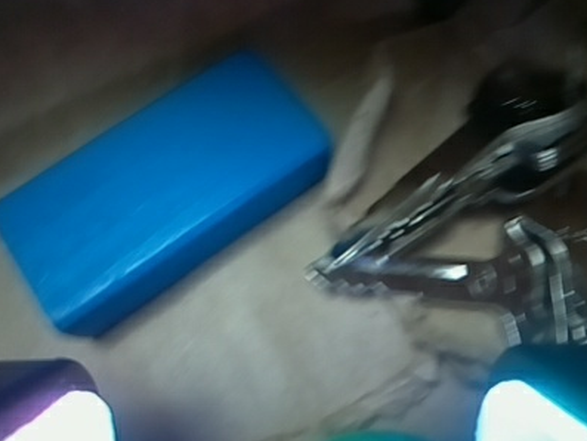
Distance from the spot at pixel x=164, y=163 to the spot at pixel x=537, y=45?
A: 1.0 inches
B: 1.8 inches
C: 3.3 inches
C: 3.3 inches
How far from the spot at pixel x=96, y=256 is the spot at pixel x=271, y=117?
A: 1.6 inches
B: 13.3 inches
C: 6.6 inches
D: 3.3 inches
A: 1.6 inches
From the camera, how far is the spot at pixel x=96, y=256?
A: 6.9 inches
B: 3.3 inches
B: 3.3 inches
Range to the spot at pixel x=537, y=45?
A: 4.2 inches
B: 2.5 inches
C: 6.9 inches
A: 4.2 inches
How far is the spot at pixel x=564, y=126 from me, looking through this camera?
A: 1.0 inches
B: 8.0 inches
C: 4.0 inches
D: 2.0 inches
C: 4.0 inches
